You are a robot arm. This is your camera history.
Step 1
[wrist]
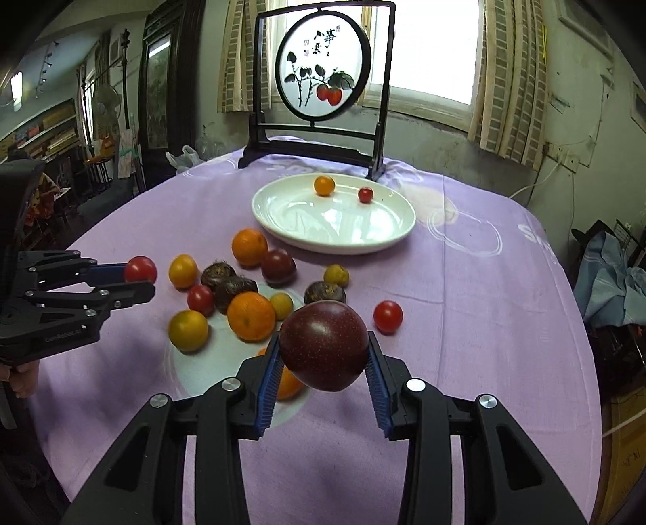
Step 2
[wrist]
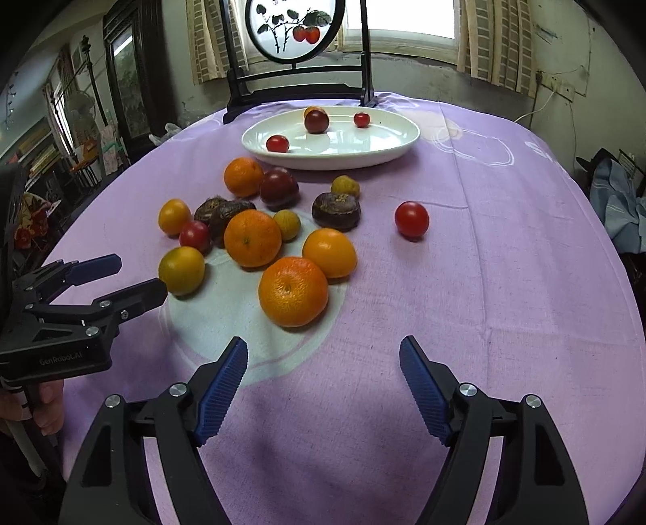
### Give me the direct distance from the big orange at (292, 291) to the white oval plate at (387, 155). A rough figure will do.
194 millimetres

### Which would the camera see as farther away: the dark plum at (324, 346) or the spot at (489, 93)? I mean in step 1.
the spot at (489, 93)

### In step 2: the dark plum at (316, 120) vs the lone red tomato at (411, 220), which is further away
the dark plum

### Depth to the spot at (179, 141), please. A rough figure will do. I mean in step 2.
430 millimetres

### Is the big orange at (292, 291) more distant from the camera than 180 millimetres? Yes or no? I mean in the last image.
no

